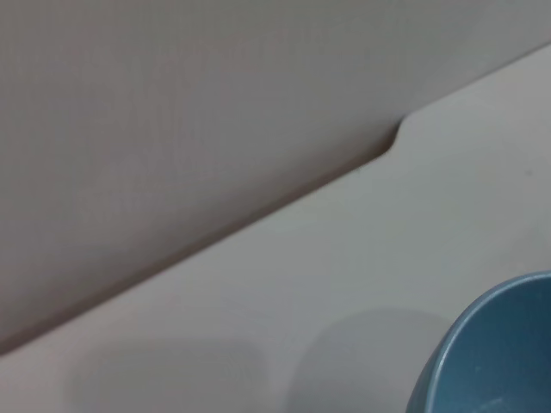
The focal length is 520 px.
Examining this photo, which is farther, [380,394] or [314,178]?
[314,178]

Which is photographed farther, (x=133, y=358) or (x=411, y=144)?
(x=411, y=144)

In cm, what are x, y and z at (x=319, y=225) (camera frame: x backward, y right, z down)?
(-37.5, 3.6, 1.2)

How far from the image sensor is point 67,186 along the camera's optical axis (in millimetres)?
270

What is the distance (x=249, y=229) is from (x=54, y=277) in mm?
128

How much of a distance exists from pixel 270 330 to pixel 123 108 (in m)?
0.157

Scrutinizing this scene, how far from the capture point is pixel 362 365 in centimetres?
31.3

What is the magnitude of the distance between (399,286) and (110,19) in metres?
0.239

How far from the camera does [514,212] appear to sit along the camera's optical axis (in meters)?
0.400

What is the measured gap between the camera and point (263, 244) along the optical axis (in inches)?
14.19

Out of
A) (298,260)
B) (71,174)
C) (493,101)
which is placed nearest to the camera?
(71,174)

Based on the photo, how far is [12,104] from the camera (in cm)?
22.2

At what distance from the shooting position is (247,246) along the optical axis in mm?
358

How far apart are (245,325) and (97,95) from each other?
0.161 m

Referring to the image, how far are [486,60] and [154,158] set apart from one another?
1.111 feet

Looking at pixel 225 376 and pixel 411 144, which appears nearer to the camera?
pixel 225 376

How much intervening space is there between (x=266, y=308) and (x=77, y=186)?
0.135 meters

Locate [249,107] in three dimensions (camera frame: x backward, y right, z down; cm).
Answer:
(-31.6, -1.2, -6.1)

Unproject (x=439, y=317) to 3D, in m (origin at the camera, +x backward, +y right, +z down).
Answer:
(-0.338, 0.109, 0.070)

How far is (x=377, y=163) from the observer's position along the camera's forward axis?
418mm

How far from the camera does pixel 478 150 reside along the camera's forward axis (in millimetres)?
440

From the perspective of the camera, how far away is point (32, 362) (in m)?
0.297

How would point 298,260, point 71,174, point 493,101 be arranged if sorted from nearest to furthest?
point 71,174, point 298,260, point 493,101
